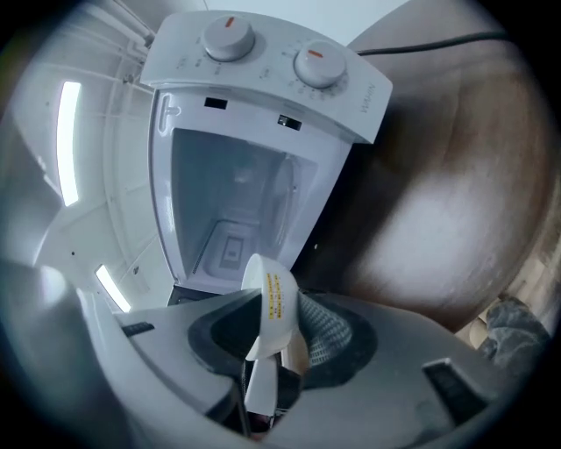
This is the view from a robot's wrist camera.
**Question:** Tell me if pixel (218, 131) is farther away than pixel (191, 169). (Y/N)
**Answer:** N.

**Question:** From this vantage point, how far off is pixel (396, 300) (cm)?
**Answer:** 7.8

**Question:** Pixel (388, 253) from pixel (273, 174), distance (cm)?
**Answer:** 38.6

